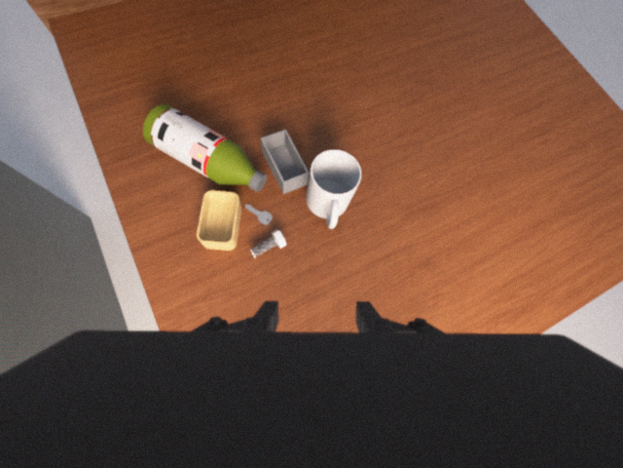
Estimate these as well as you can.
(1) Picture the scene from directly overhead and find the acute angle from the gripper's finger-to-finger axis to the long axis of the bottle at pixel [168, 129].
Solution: About 30°.
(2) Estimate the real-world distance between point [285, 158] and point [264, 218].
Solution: About 116 mm.
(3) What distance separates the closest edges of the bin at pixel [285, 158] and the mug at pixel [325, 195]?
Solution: About 6 mm.
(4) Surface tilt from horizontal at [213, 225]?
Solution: About 0°.
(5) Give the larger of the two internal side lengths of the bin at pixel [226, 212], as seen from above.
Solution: About 76 mm.
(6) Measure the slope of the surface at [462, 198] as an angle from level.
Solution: About 0°.
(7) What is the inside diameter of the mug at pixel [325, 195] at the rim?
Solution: About 68 mm.
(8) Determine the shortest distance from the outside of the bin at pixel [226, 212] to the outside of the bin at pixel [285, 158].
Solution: About 70 mm.
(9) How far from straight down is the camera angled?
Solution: About 19°.
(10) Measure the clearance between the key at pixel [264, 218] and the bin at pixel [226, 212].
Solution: About 6 mm.
